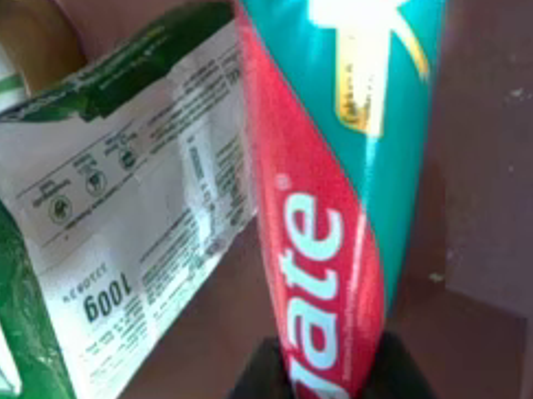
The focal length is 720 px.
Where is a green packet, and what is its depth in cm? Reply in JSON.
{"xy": [82, 202], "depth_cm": 11.8}
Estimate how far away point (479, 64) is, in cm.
16.0
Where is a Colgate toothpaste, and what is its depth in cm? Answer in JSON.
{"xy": [352, 71], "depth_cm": 6.4}
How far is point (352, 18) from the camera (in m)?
0.062
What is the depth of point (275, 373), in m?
0.079
